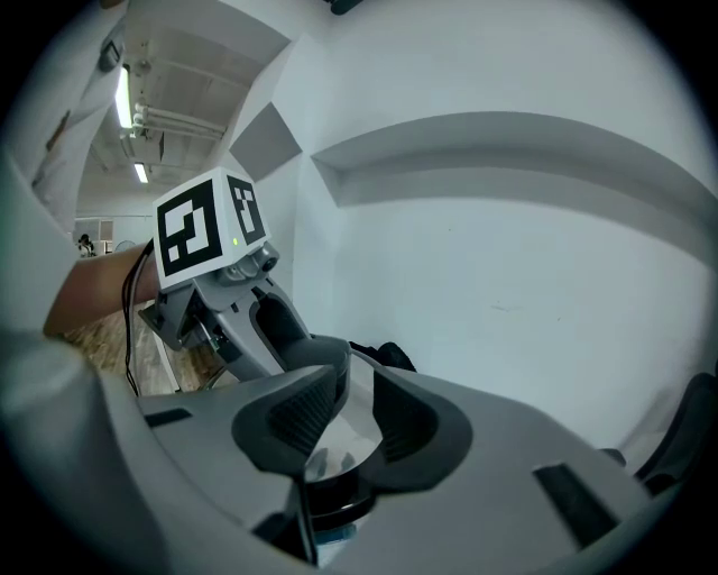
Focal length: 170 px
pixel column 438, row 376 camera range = 46.9 cm
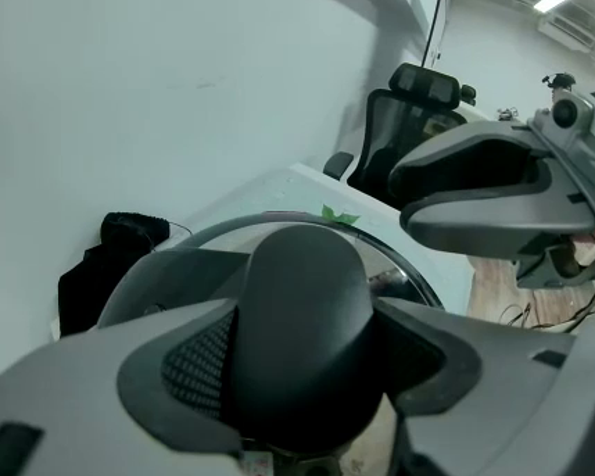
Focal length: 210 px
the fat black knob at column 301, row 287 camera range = 10.4 cm
